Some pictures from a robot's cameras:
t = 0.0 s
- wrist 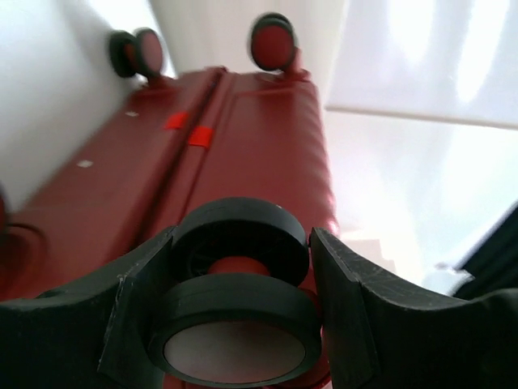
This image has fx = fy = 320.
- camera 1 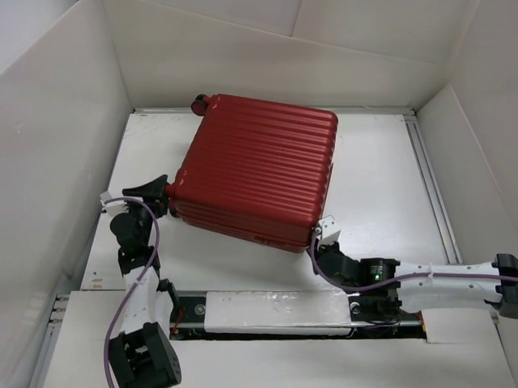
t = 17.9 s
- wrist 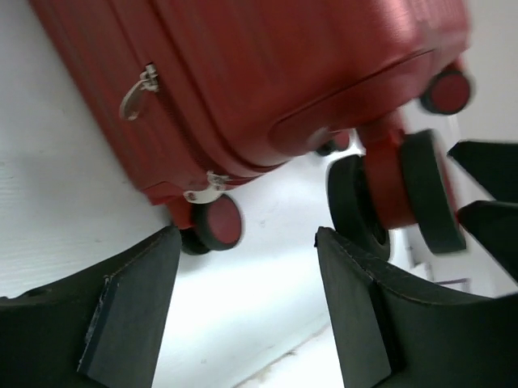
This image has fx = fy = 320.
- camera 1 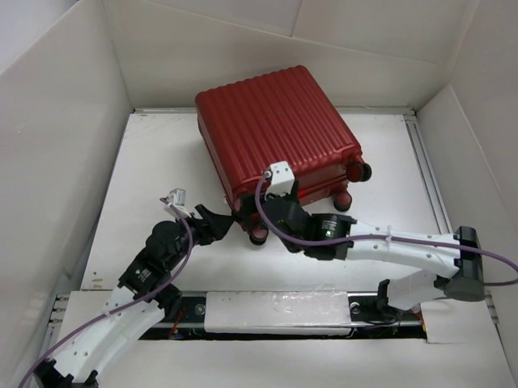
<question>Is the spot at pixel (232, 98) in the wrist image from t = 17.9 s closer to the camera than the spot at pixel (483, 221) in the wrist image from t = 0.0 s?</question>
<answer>yes</answer>
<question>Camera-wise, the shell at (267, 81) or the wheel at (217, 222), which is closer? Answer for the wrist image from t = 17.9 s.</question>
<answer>the shell</answer>
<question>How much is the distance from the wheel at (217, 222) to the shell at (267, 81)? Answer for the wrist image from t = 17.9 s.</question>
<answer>about 0.165 meters</answer>
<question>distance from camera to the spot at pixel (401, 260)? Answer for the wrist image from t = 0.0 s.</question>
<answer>about 1.310 meters</answer>
